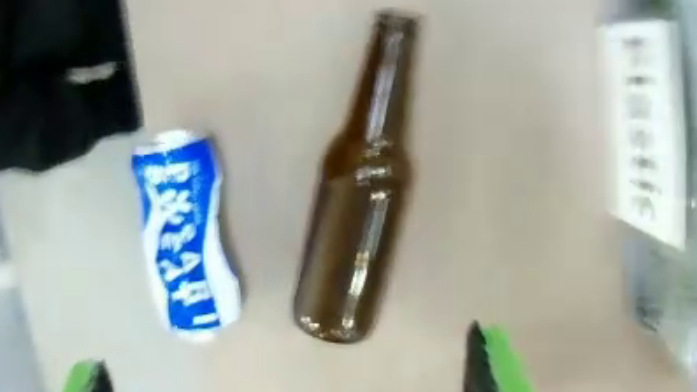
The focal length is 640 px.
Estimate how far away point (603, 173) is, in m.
0.334
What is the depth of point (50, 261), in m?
1.655
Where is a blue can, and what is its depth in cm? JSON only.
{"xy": [195, 287], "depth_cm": 39.7}
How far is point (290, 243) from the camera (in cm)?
41.5
